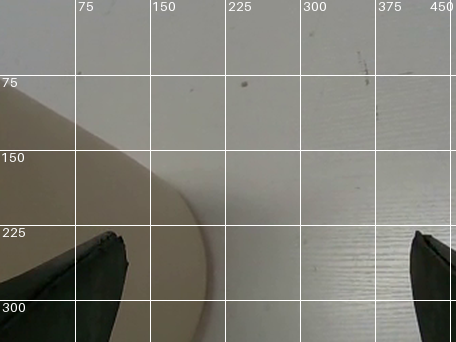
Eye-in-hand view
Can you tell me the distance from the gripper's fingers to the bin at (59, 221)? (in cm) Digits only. 16.7
